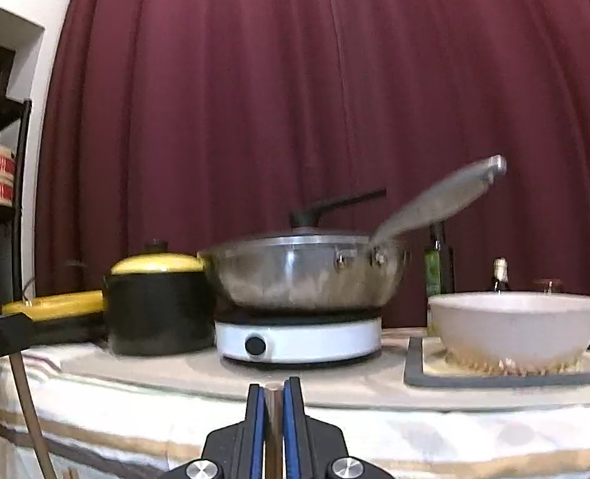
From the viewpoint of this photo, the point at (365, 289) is 46.7 cm away.
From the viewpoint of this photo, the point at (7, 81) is 107.2 cm away.
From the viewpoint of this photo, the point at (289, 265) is 44.4 cm away.
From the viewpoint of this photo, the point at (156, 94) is 101.4 cm away.
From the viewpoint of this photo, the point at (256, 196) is 93.4 cm away.
